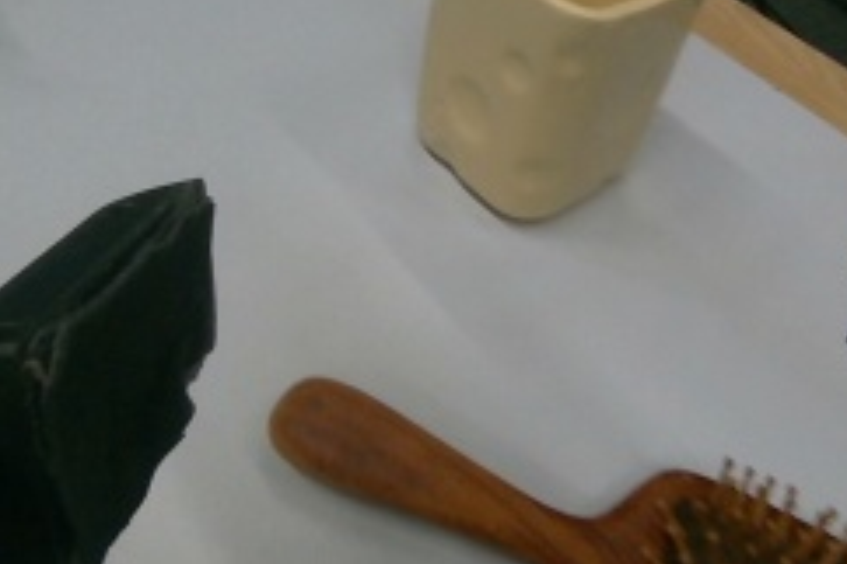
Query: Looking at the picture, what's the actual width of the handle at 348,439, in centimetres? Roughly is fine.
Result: Approximately 2 centimetres.
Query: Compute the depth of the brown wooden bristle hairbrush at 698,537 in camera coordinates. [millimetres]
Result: Approximately 223 millimetres.
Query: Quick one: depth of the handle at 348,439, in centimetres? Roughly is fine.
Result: Approximately 23 centimetres.
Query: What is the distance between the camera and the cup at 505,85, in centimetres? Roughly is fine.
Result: Approximately 28 centimetres.
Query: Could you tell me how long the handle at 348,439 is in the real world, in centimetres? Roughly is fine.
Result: Approximately 10 centimetres.
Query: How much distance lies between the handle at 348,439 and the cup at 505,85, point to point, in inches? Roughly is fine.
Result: Approximately 5 inches.
